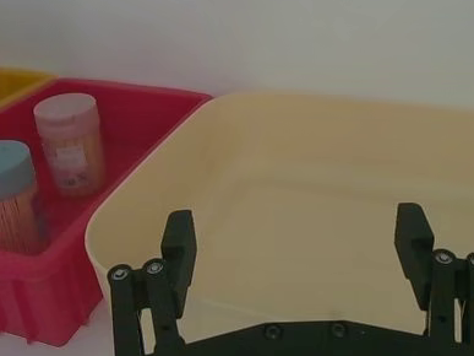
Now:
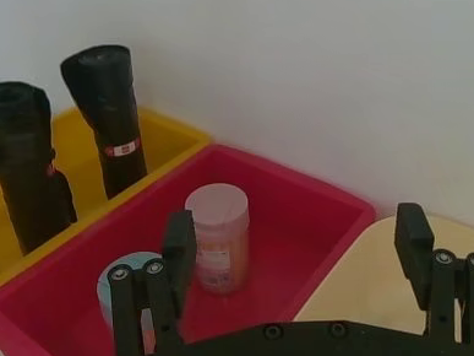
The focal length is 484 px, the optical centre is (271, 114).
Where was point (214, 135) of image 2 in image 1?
[57, 73]
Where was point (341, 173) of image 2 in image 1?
[179, 77]
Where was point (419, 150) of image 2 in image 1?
[239, 35]
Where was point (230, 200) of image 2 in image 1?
[78, 102]
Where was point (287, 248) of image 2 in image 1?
[141, 156]
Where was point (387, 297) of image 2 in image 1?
[234, 169]
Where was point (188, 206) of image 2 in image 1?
[36, 112]
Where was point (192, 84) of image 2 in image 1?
[28, 25]
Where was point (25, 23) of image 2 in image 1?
out of view
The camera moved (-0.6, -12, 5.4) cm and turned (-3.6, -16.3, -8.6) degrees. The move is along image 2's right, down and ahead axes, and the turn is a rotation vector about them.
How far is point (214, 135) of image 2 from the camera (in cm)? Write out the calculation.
In image 1: (57, 73)
Lens distortion: small
Without the rotation = (57, 73) rotated by (3.6, 16.3, 8.6) degrees = (215, 27)
Shift in y = 27 - 135 = -108 px
Pixels from centre = 27 - 114 = -87 px
Depth = (focal length * move down - pixels from centre * move ahead) / shift = (484 * (-12) - (-87) * 5.4) / (-108) = (-5808 - (-469.8)) / (-108) = -5338.2 / (-108) = 49.4 cm
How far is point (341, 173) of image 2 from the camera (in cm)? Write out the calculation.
In image 1: (179, 77)
Lens distortion: small
Without the rotation = (179, 77) rotated by (3.6, 16.3, 8.6) degrees = (326, 44)
Shift in y = 44 - 173 = -129 px
Pixels from centre = 44 - 114 = -70 px
Depth = (focal length * move down - pixels from centre * move ahead) / shift = (484 * (-12) - (-70) * 5.4) / (-129) = (-5808 - (-378)) / (-129) = -5430 / (-129) = 42.1 cm
